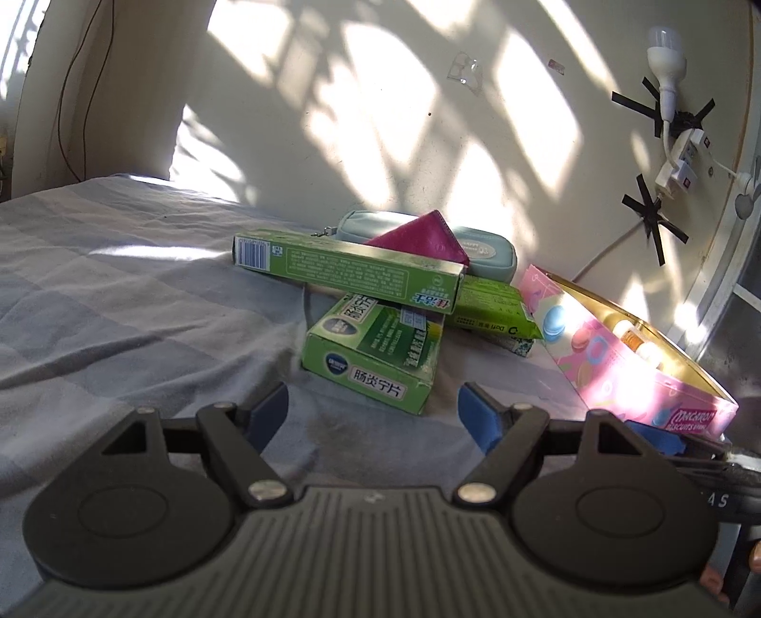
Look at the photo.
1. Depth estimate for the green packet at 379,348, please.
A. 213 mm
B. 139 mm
A
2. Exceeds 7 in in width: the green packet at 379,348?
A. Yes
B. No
B
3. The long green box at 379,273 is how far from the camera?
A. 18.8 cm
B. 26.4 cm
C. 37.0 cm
B
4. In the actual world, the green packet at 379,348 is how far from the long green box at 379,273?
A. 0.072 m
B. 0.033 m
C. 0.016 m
A
